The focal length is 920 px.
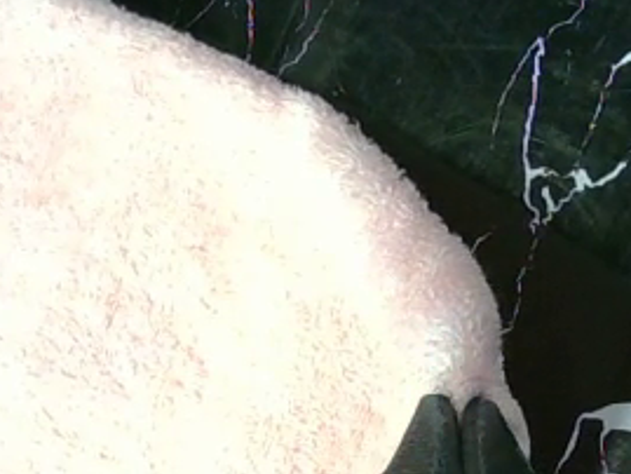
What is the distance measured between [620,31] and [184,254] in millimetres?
124

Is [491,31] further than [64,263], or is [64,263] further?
[64,263]

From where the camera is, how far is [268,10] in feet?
0.795

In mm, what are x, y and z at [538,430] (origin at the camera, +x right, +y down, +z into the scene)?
(49, 43, 196)

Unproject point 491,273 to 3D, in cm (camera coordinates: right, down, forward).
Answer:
(4.0, 0.8, 20.5)

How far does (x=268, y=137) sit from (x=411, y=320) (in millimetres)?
69

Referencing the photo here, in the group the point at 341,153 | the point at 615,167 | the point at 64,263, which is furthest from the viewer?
the point at 64,263

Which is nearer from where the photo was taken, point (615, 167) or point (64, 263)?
point (615, 167)

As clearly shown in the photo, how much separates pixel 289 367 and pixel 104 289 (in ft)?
0.214

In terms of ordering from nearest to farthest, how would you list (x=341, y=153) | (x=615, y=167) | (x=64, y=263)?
(x=615, y=167) → (x=341, y=153) → (x=64, y=263)

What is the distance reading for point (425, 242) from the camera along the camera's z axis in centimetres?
18.9

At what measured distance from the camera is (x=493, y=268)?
0.205 m

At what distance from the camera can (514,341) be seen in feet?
0.660

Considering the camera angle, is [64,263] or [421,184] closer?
[421,184]

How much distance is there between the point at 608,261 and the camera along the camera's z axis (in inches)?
7.43

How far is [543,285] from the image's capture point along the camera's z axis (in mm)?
197

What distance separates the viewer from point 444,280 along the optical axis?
18.1 centimetres

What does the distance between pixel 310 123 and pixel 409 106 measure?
2.3 cm

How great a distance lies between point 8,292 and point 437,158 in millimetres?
141

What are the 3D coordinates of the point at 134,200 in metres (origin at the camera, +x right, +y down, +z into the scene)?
(-0.047, -0.009, 0.258)

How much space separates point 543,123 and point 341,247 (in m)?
0.053

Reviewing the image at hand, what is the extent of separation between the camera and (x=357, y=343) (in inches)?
8.35

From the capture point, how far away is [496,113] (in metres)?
0.205
